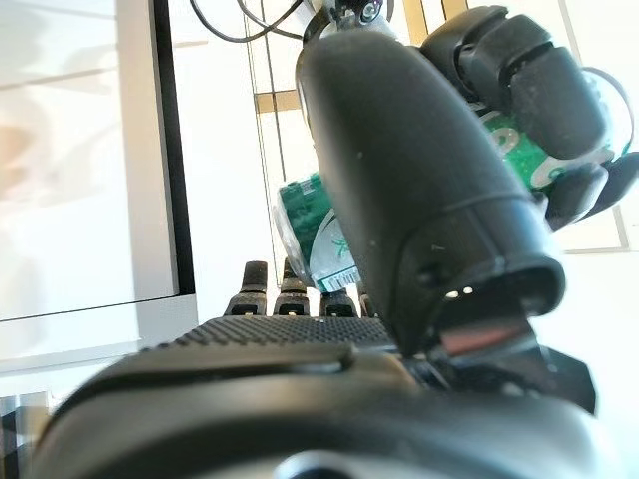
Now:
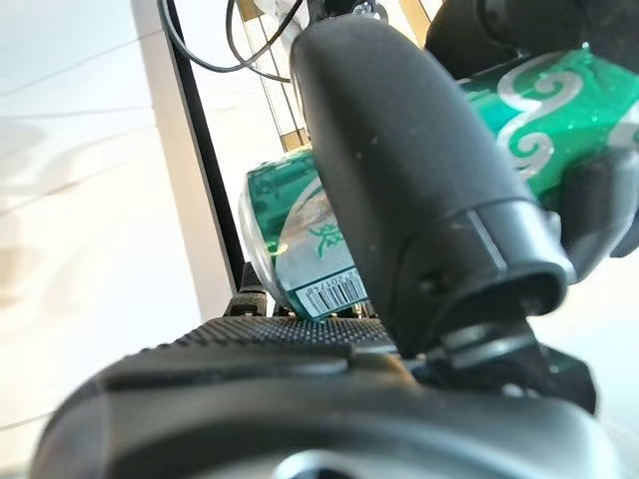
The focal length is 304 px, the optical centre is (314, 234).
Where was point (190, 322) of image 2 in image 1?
[120, 257]
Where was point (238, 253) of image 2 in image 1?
[183, 198]
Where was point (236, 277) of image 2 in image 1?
[177, 221]
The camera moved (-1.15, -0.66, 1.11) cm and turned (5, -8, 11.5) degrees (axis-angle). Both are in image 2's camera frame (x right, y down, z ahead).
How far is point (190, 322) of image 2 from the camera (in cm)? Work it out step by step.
Same point in image 1: (120, 257)
Lens distortion: small
Without the rotation = (120, 257) rotated by (-5, 8, -11.5) degrees = (183, 313)
Shift in y = 313 - 322 = -9 px, too small to triangulate
Depth ≈ 31.7 cm
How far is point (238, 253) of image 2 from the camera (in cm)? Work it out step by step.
Same point in image 1: (183, 198)
Lens distortion: small
Without the rotation = (183, 198) rotated by (-5, 8, -11.5) degrees = (229, 247)
Shift in x = 229 - 238 = -9 px, too small to triangulate
Depth ≈ 32.9 cm
